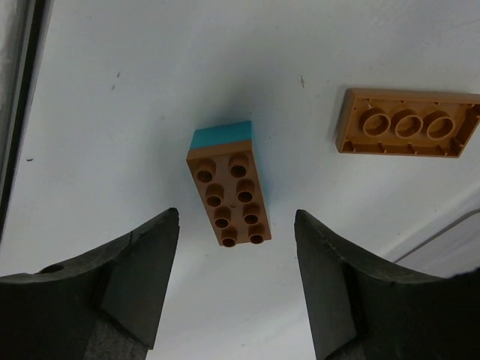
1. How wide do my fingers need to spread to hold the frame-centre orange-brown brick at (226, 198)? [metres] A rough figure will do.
0.03 metres.
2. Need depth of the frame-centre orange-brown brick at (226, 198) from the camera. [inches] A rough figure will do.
6 inches.
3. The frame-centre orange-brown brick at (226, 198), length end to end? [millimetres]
66 millimetres.
